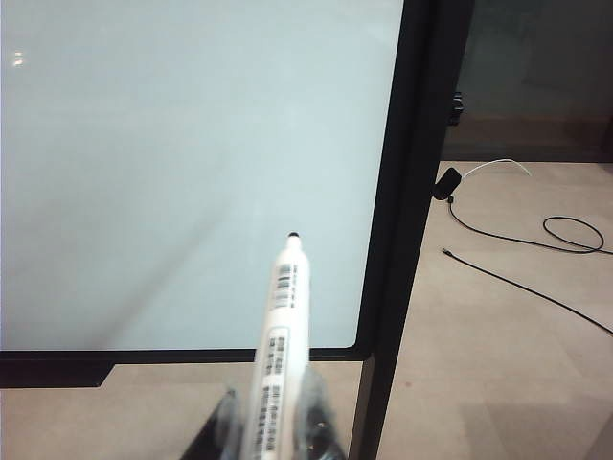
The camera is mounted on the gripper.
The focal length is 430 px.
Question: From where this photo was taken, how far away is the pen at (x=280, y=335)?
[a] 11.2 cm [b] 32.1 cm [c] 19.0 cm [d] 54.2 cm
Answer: a

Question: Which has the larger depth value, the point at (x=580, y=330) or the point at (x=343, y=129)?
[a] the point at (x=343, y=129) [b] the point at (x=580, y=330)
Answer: b

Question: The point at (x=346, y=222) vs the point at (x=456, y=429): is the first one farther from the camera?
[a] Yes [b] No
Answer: b

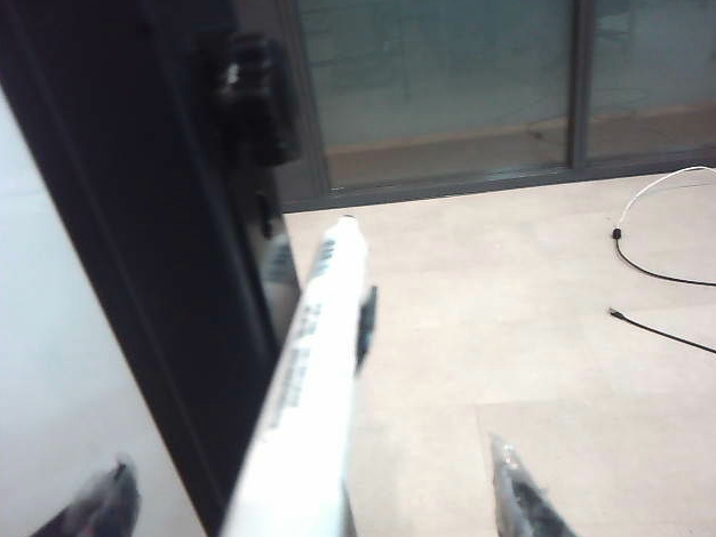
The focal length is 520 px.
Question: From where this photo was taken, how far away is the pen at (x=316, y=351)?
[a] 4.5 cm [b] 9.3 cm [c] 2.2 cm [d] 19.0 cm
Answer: b

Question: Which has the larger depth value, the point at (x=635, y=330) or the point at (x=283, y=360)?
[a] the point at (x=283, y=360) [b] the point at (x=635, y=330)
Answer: b

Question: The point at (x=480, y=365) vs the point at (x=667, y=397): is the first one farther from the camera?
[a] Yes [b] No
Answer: a

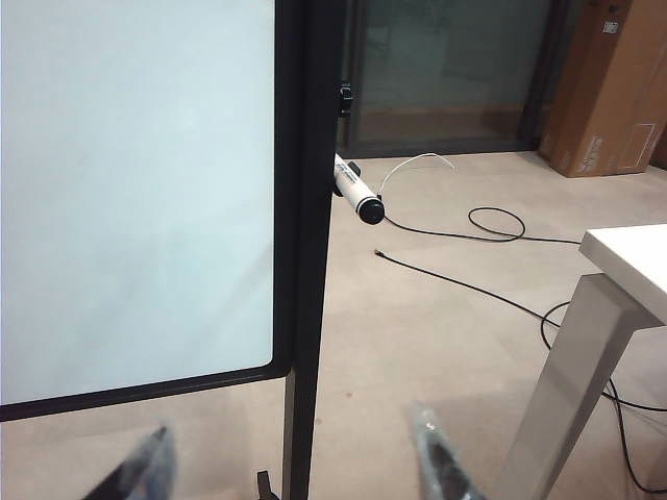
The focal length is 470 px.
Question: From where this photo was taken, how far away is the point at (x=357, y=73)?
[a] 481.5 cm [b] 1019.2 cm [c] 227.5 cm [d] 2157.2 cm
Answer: c

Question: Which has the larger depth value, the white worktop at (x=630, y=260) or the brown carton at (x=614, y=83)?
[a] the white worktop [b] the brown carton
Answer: b

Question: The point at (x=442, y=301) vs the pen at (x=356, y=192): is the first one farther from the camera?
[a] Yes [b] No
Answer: a

